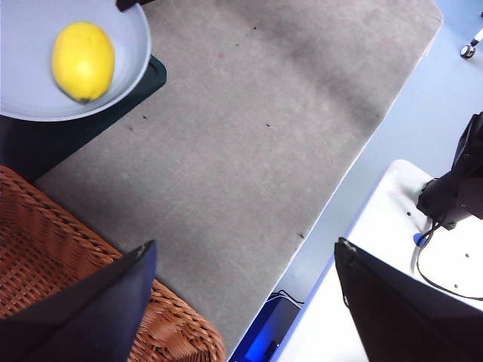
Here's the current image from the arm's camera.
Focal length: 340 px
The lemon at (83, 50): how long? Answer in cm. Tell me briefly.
Estimated 9.3 centimeters.

